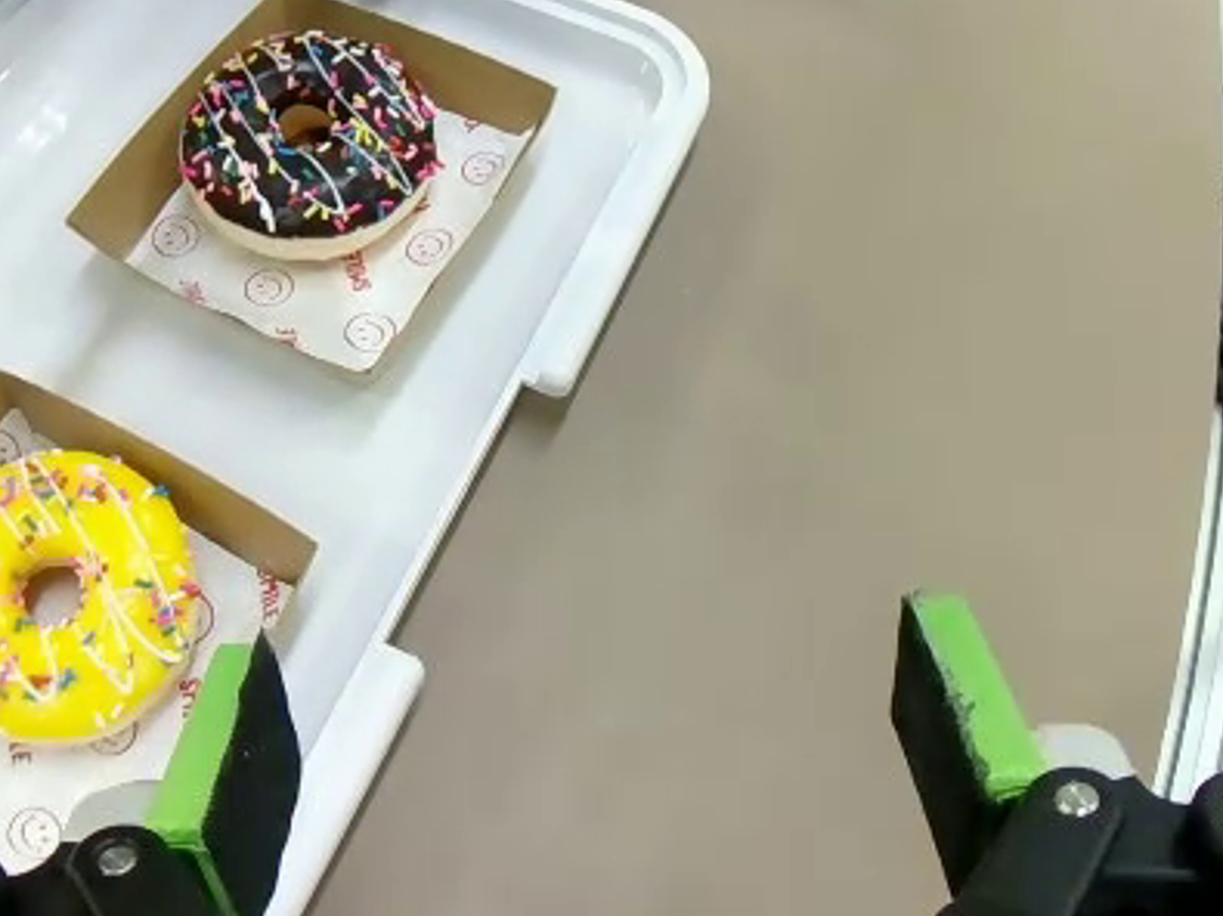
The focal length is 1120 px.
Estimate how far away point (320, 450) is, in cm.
36.8
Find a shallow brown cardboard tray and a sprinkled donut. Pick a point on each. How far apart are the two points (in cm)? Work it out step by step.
Shallow brown cardboard tray: at (212, 509), depth ≈ 33.4 cm
Sprinkled donut: at (308, 137), depth ≈ 41.2 cm
Gap in the image plane ≈ 12.7 cm
Depth gap = 41.2 - 33.4 = 7.8 cm
Distance = √(gap in the image plane² + depth gap²) = √(12.7² + 7.8²) = 14.9 cm
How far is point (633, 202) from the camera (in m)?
0.41
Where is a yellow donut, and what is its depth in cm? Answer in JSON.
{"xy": [75, 679], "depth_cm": 28.8}
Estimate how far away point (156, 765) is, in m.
0.30
